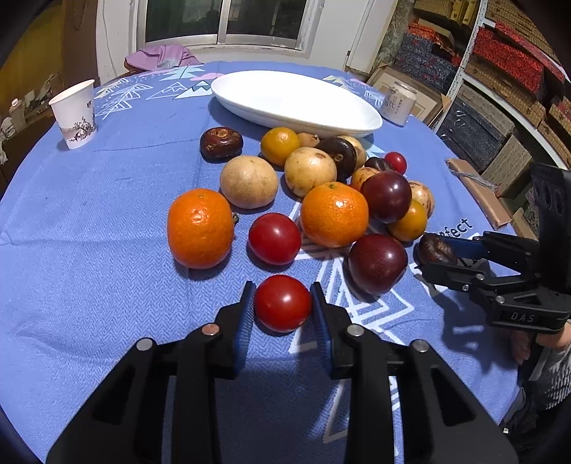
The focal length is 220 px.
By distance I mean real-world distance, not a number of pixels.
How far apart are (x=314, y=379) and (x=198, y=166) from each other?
19.1 centimetres

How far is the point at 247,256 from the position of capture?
14.3cm

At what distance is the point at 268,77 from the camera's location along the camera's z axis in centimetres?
33.3

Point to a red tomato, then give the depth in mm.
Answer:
[283,302], 100 mm

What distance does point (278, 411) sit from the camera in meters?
0.087

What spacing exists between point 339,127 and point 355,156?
0.047 meters

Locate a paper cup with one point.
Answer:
(74,114)

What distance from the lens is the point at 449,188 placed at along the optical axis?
262mm

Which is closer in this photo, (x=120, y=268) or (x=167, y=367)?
(x=167, y=367)

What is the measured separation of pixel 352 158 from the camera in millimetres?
181

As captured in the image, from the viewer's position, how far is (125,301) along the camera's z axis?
0.106 m

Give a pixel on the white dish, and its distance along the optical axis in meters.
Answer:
(296, 102), 0.311 meters

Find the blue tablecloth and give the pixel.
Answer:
(89, 250)

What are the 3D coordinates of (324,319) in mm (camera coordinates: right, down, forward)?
(18, 35, 86)

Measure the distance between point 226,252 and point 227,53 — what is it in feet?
4.773

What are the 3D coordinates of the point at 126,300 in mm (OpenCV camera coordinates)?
(-96, 40, 106)

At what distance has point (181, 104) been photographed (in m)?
0.270

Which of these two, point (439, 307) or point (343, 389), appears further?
point (439, 307)

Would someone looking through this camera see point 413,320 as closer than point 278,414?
No

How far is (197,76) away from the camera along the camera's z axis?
36.6cm

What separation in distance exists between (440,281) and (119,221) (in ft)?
0.835
